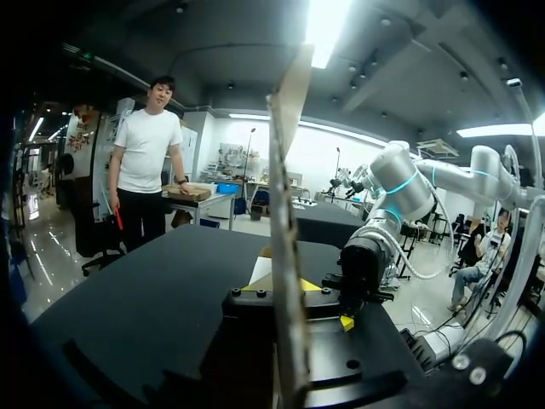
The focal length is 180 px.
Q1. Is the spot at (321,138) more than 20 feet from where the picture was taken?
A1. nope

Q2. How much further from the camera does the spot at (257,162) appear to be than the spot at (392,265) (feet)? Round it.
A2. ~10 feet

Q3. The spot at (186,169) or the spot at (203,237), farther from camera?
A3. the spot at (186,169)

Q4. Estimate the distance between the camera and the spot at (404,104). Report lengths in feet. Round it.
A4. ~10 feet

